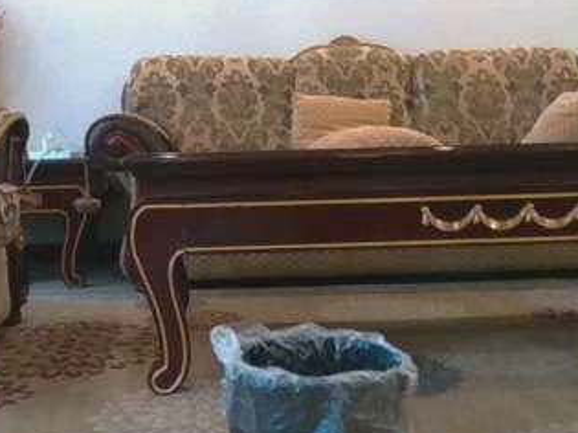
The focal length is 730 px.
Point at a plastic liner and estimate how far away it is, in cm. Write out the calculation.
Location: (301, 384)
Edges: (223, 388), (414, 383)
Size in the image = √((414 - 223)² + (388 - 383)²) = 191 px
True size ≈ 21.7 cm
Distance from the camera = focal length × true size / size in the image = 730 × 21.7 / 191 = 82.9 cm
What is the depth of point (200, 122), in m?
3.26
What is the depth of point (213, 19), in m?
3.51
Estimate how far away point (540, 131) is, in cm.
301.0
